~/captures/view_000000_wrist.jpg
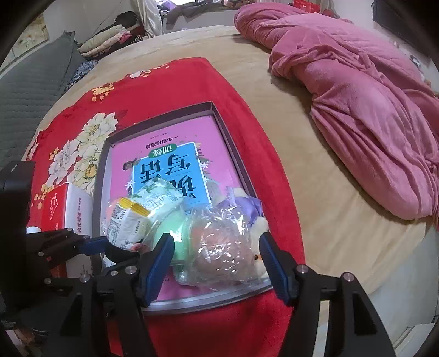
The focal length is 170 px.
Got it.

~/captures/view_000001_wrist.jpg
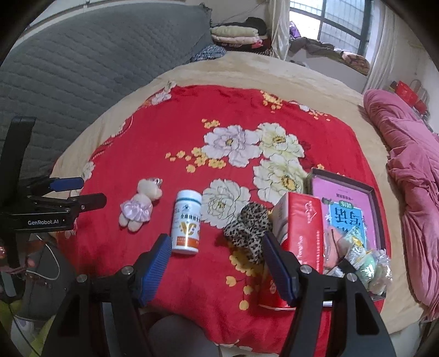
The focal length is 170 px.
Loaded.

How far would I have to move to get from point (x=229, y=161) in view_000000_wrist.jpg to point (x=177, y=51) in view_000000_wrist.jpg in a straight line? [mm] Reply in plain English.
Close to 730 millimetres.

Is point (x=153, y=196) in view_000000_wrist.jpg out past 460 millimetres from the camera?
No.

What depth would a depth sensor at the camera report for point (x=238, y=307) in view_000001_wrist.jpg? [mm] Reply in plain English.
I'd say 218 millimetres.

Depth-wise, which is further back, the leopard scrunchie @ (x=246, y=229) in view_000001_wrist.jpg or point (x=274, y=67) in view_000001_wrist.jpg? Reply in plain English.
Point (x=274, y=67) in view_000001_wrist.jpg is the farther one.

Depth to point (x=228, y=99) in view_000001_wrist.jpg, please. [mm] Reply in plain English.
Close to 566 millimetres.

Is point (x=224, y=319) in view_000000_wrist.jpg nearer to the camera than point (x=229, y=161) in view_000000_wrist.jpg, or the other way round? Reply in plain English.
Point (x=224, y=319) in view_000000_wrist.jpg sits closer.

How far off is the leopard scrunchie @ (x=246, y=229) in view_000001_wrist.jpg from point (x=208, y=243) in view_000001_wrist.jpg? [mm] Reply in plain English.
Around 77 millimetres, point to point.

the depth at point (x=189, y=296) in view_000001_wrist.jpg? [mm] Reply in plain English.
Roughly 231 millimetres.

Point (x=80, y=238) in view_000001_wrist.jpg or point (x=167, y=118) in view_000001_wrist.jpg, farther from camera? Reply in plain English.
Point (x=167, y=118) in view_000001_wrist.jpg sits farther back.

